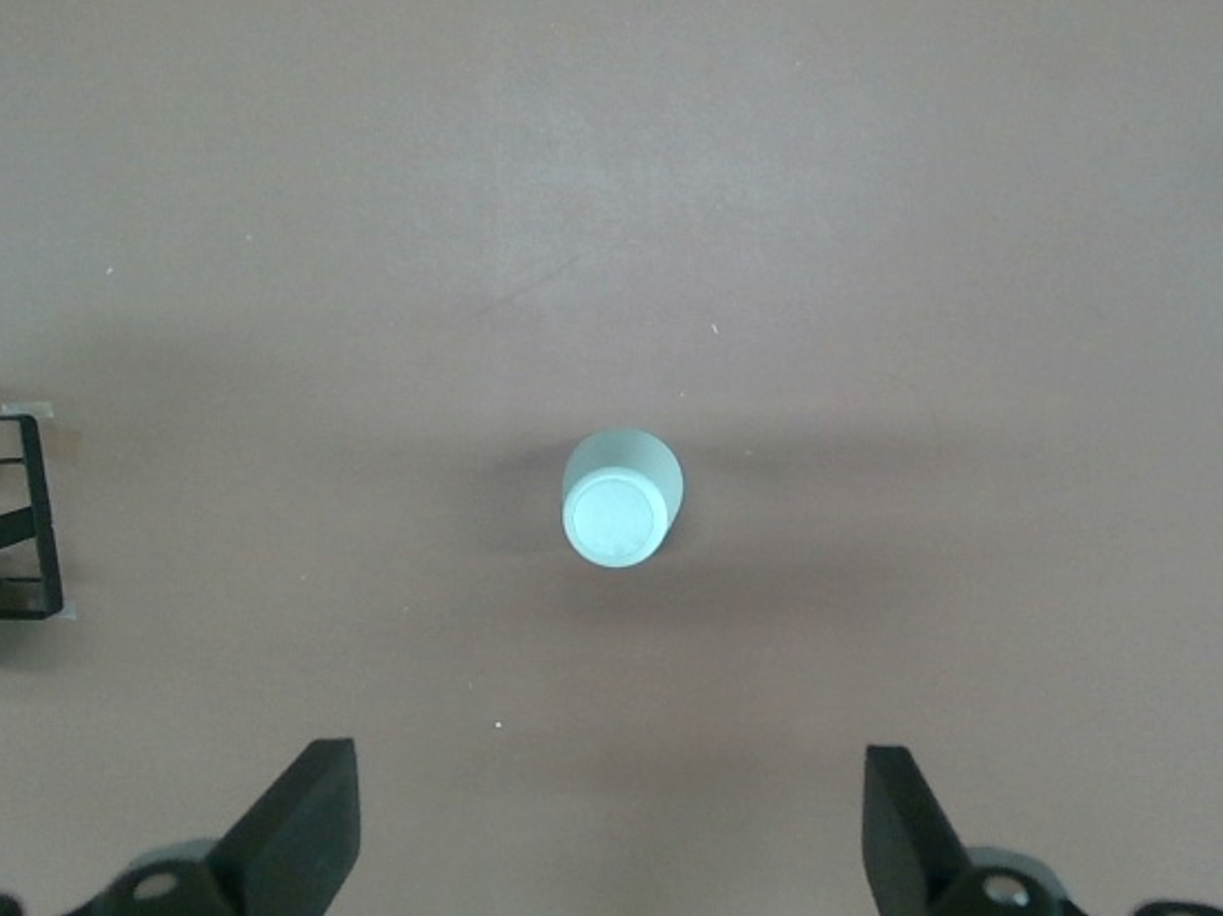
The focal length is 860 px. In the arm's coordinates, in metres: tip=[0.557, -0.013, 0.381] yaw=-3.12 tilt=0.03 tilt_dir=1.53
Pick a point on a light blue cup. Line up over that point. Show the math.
Light blue cup: pixel (623, 483)
Spot straight below the gripper: (652, 477)
Gap right in the image ≈ -0.015 m
Gap up in the image ≈ -0.001 m
Image right, in the arm's axes = (cos(yaw), sin(yaw)) = (cos(-3.12), sin(-3.12)) = (-1.000, -0.022)
Image up, in the arm's axes = (-sin(yaw), cos(yaw)) = (0.022, -1.000)
Move = gap right × image right + gap up × image up = -0.015 × (-1.000, -0.022) + (-0.001) × (0.022, -1.000) = (0.015, 0.001) m
Target = tip + move = (0.557, -0.013) + (0.015, 0.001) = (0.572, -0.012) m
Length of the move = √(0.015² + 0.001²) = 0.015 m
Already lined up (within 0.02 m)? 0.015 < 0.02, so yes
